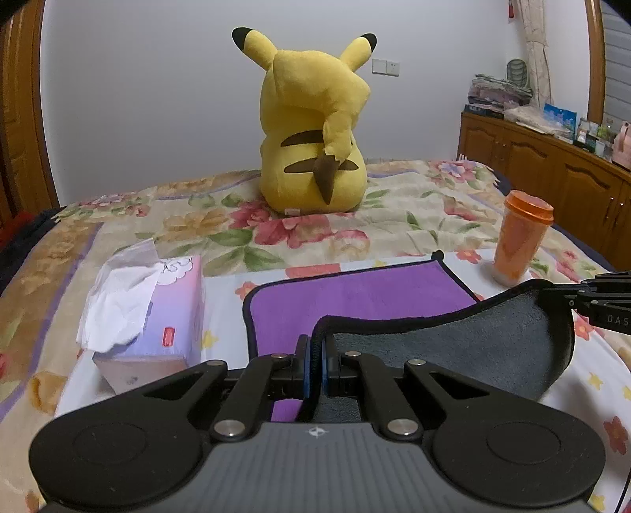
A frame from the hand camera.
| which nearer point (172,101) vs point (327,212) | Point (327,212). |
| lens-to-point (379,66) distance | 1.300 metres. |
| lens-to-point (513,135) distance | 1.205 metres. |
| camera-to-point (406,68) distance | 1.325 metres. |
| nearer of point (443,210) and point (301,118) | Point (301,118). |
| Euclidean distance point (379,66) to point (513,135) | 0.823 metres. |
